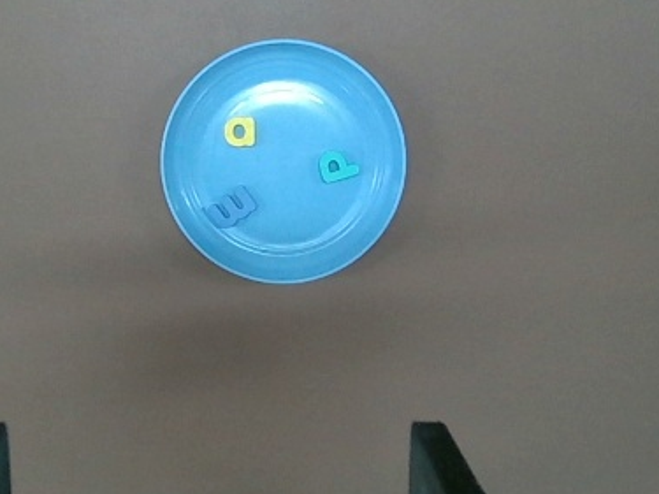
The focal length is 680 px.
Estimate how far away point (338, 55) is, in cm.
53.2
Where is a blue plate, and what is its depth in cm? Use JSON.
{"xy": [282, 155], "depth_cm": 56.6}
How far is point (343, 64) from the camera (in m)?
0.539
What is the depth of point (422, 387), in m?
0.595
